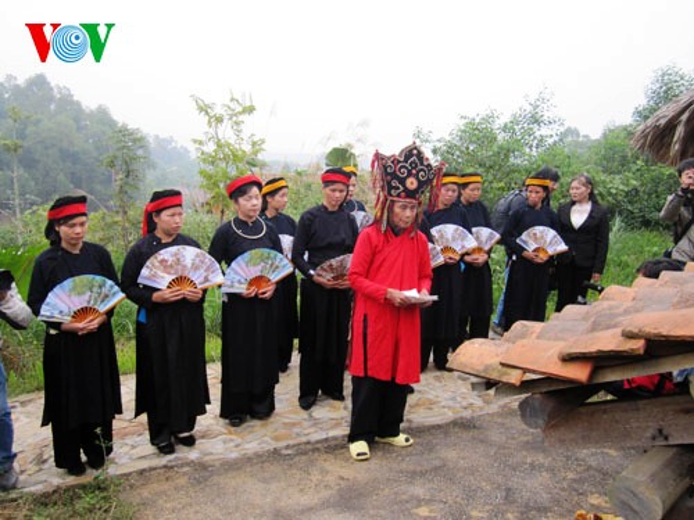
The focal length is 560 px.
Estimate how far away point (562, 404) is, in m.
2.22
